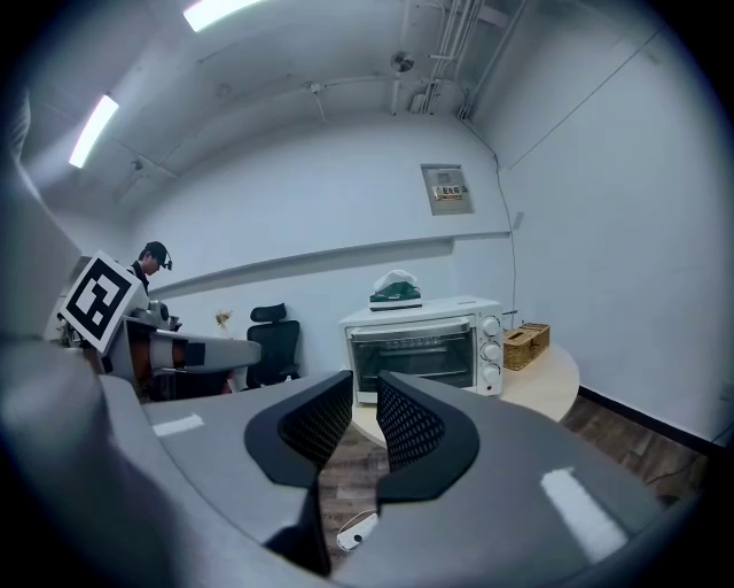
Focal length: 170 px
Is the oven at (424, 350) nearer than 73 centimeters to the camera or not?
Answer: Yes.
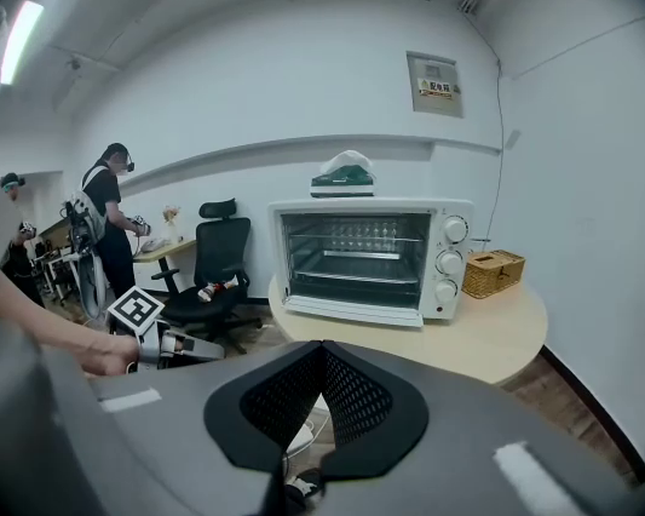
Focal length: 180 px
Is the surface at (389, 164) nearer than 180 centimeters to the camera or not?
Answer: Yes.
